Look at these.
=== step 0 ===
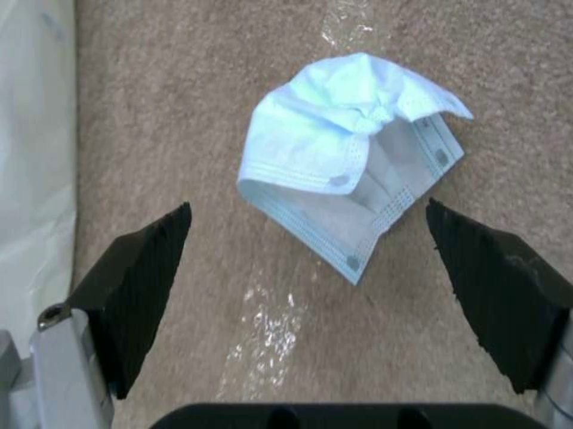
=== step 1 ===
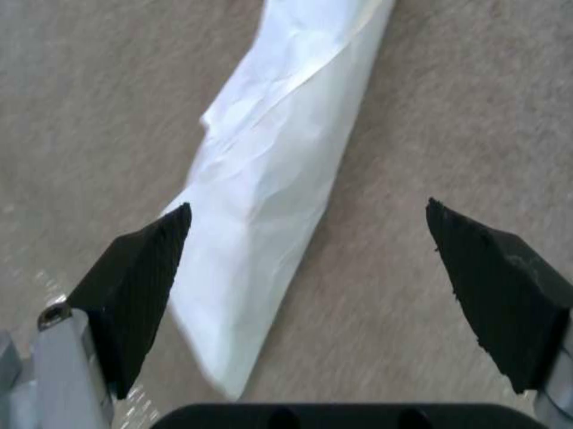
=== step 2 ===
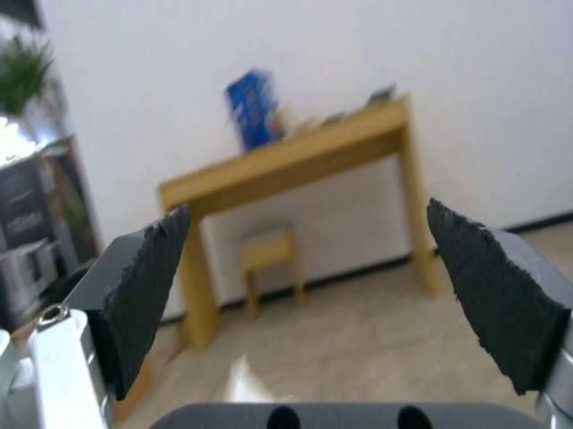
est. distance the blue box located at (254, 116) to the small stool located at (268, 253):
65 cm.
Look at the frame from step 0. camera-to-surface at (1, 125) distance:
18 cm.
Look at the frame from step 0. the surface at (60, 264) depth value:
21 cm.
